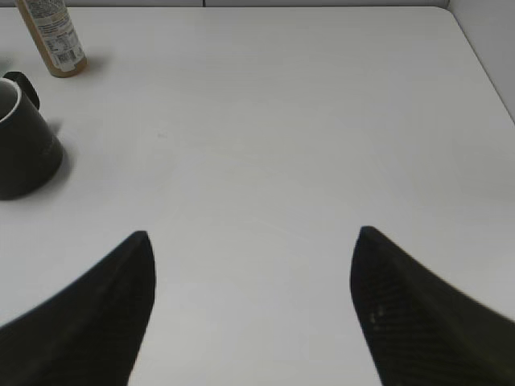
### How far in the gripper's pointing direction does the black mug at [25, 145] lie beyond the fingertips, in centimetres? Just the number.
25.3

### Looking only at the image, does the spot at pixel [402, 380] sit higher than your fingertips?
no

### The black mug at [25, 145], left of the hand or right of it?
left

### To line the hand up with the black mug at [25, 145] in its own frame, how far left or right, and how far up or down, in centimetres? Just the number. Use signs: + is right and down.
[-20.8, 5.2]

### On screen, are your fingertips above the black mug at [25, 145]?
no

